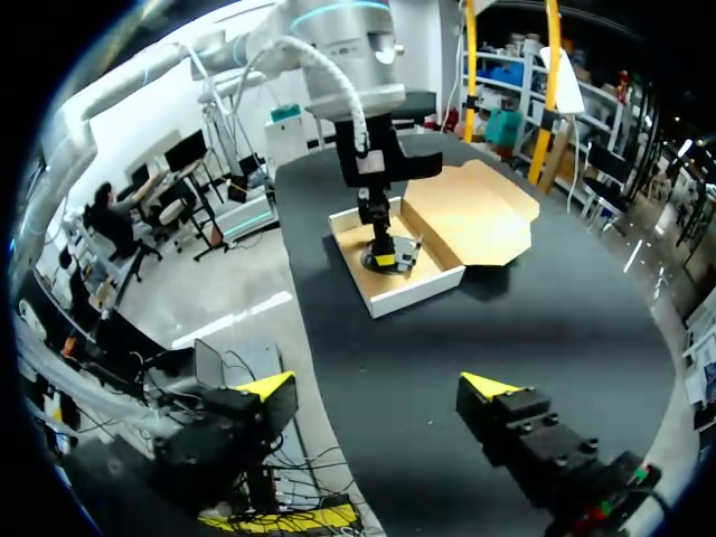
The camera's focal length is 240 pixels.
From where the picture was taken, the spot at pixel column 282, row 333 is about 116.1 cm away.
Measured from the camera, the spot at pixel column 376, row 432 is 22.9 cm away.
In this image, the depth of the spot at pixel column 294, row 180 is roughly 60.0 cm.
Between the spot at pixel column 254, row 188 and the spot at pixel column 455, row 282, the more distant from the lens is the spot at pixel column 254, row 188.
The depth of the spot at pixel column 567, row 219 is 44.1 cm.
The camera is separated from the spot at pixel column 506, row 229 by 31.1 cm.
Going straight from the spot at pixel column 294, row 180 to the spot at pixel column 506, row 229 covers 56.3 cm.
